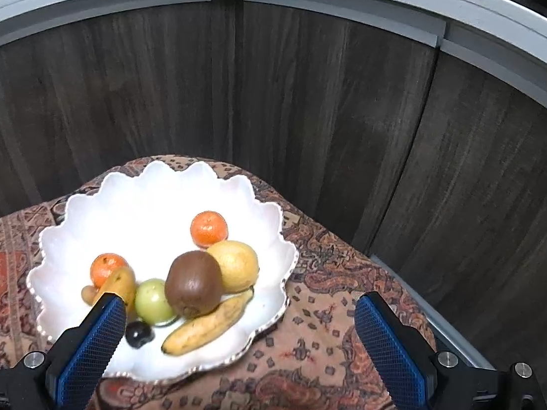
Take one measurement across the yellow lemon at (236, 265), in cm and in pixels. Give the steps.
Real size: about 5.5 cm
Edge pixels: (226, 240), (247, 289)
Size in the image = sqrt((247 - 226)^2 + (289 - 240)^2) = 53 px
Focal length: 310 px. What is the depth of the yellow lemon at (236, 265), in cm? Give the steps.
Distance from the camera = focal length * real size / size in the image = 310 * 5.5 / 53 = 32.2 cm
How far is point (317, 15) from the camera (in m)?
0.34
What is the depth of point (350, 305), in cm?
32.3
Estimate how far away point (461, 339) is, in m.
0.33
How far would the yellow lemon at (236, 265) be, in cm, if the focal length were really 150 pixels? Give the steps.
Distance from the camera = focal length * real size / size in the image = 150 * 5.5 / 53 = 15.6 cm
